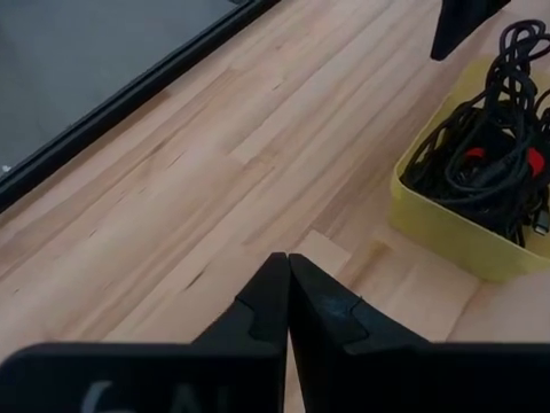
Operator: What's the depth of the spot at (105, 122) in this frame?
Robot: 40.4 cm
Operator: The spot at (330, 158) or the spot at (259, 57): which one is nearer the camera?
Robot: the spot at (330, 158)
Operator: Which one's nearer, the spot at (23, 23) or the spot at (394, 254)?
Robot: the spot at (394, 254)
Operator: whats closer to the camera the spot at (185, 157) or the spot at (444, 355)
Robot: the spot at (444, 355)
